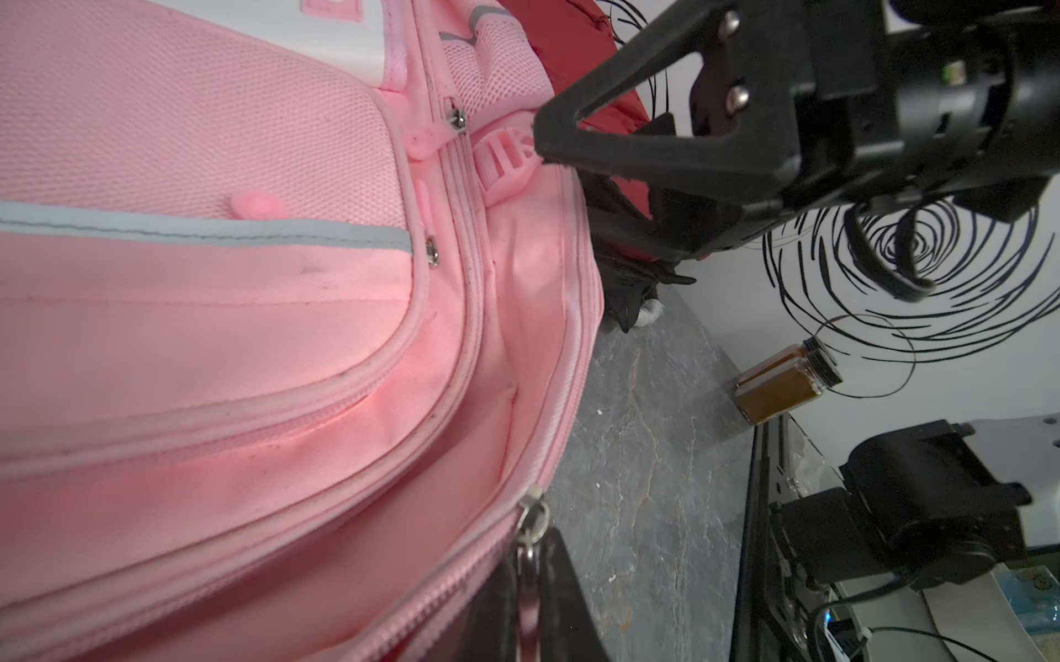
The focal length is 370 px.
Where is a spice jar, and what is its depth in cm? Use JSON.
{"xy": [789, 380], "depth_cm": 42.6}
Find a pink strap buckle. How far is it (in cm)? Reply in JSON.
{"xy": [505, 157], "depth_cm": 17.1}
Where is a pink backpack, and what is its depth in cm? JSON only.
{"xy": [300, 281], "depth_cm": 10.8}
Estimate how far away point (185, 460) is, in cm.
8.2
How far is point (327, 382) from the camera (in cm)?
10.2
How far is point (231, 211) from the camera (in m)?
0.106
